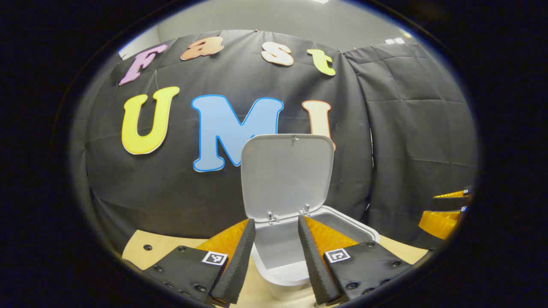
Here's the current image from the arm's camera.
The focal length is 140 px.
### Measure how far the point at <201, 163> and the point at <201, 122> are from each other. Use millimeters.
I'd say 146 millimeters.

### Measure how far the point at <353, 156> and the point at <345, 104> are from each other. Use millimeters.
I'd say 244 millimeters.

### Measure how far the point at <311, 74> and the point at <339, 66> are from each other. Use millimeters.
I'd say 199 millimeters.

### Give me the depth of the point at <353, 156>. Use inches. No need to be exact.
19 inches or so.

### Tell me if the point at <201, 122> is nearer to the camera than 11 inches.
no

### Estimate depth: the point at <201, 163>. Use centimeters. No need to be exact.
Looks like 39 centimeters.

